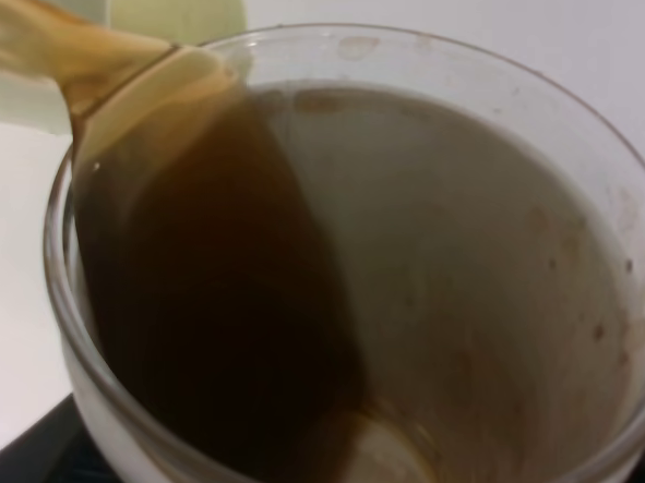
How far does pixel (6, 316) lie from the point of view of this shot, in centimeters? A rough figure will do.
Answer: Close to 26 cm.
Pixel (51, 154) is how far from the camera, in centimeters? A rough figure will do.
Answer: The camera is 28 cm from pixel (51, 154).
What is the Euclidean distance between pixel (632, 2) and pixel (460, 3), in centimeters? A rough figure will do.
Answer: Approximately 9 cm.
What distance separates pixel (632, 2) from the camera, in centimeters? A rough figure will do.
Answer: The camera is 34 cm from pixel (632, 2).
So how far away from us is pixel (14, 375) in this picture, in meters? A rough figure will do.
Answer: I'd estimate 0.27 m.
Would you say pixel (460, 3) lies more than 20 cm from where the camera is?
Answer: Yes.
